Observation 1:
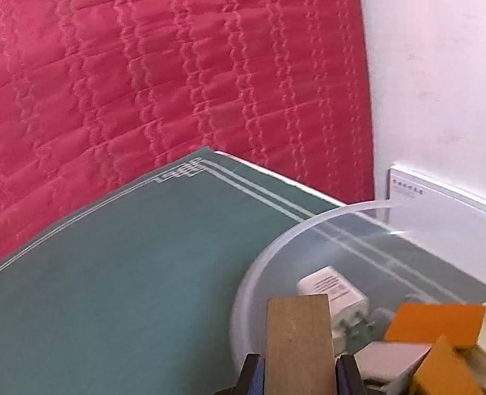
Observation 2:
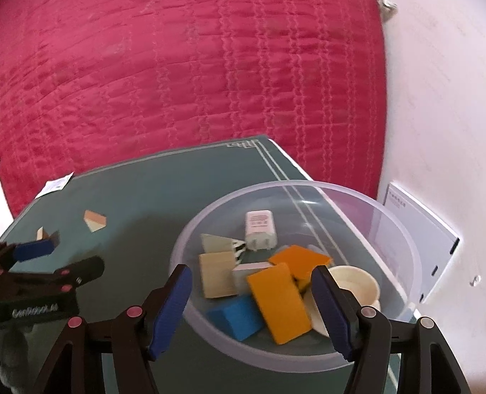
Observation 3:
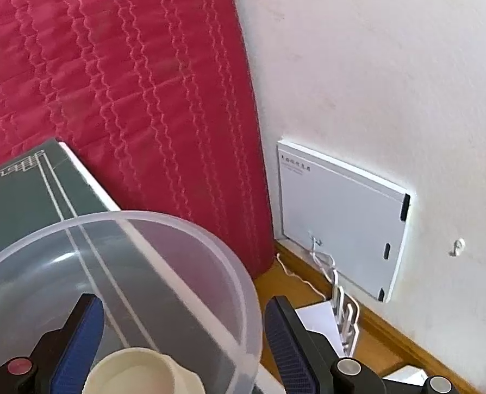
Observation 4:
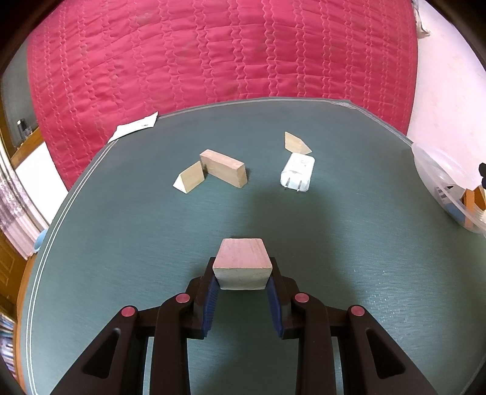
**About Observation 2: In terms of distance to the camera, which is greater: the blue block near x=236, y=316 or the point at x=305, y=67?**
The point at x=305, y=67

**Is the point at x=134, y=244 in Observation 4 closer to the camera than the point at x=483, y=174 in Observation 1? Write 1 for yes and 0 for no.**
1

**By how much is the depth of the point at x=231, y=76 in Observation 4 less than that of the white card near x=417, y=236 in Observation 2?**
160 mm

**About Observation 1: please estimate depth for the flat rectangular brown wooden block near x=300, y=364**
106 mm

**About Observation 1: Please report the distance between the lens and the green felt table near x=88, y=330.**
251 mm

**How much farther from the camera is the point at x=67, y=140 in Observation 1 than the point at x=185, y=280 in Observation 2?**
405 mm

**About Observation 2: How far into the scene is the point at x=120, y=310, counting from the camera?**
165 mm

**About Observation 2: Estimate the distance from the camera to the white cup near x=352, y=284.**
146 mm

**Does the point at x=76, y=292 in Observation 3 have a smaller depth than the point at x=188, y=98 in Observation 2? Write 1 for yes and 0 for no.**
1

